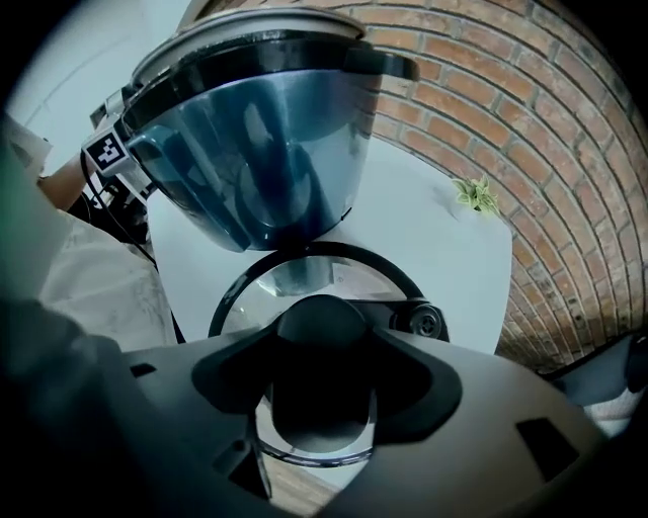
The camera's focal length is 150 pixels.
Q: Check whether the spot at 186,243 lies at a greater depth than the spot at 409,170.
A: no
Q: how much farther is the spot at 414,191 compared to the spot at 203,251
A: 5.3 cm
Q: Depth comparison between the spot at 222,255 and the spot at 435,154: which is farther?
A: the spot at 435,154
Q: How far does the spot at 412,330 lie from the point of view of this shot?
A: 10.9 cm
